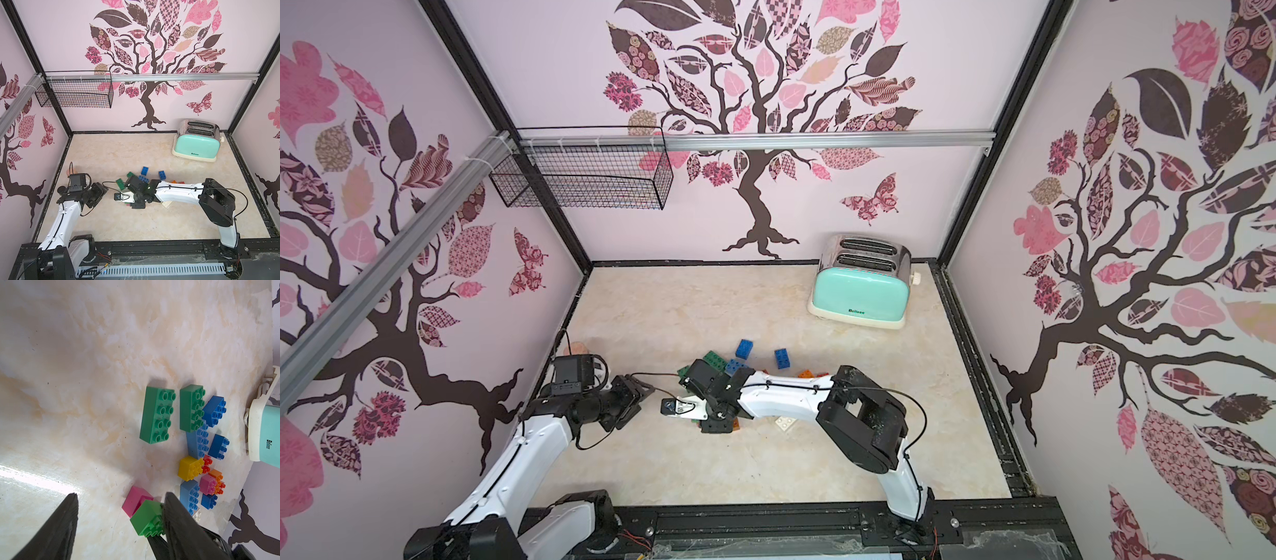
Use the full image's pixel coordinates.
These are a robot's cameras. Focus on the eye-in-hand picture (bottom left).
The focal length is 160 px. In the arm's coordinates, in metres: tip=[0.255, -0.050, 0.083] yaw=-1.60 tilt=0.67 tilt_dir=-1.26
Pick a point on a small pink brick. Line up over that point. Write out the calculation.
Small pink brick: pixel (207, 484)
Going straight down, the gripper lands at: (74, 455)
Offset right in the picture ≈ 0.287 m
Offset up in the picture ≈ -0.157 m
Picture right, in the arm's axes = (cos(yaw), sin(yaw)) = (cos(-1.60), sin(-1.60)) = (-0.029, -1.000)
Picture up, in the arm's axes = (-sin(yaw), cos(yaw)) = (1.000, -0.029)
Move = offset right × picture right + offset up × picture up = 0.287 × (-0.029, -1.000) + (-0.157) × (1.000, -0.029) = (-0.165, -0.282) m
New position = tip + move = (0.255, -0.050) + (-0.165, -0.282) = (0.090, -0.332) m
Length of the move = √((-0.165)² + (-0.282)²) = 0.327 m
Lined up already (within 0.02 m)? 0.327 ≥ 0.02, so no
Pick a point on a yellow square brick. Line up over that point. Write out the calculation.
Yellow square brick: pixel (190, 468)
Going straight down, the gripper lands at: (74, 455)
Offset right in the picture ≈ 0.192 m
Offset up in the picture ≈ -0.078 m
Picture right, in the arm's axes = (cos(yaw), sin(yaw)) = (cos(-1.60), sin(-1.60)) = (-0.029, -1.000)
Picture up, in the arm's axes = (-sin(yaw), cos(yaw)) = (1.000, -0.029)
Move = offset right × picture right + offset up × picture up = 0.192 × (-0.029, -1.000) + (-0.078) × (1.000, -0.029) = (-0.084, -0.190) m
New position = tip + move = (0.255, -0.050) + (-0.084, -0.190) = (0.171, -0.240) m
Length of the move = √((-0.084)² + (-0.190)²) = 0.208 m
Lined up already (within 0.02 m)? 0.208 ≥ 0.02, so no
